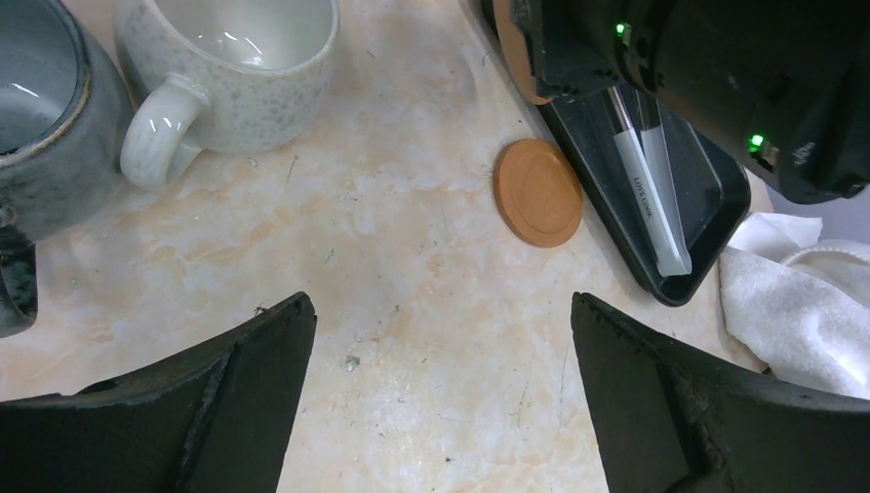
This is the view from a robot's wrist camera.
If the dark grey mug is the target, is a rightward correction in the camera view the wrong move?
yes
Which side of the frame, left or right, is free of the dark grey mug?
right
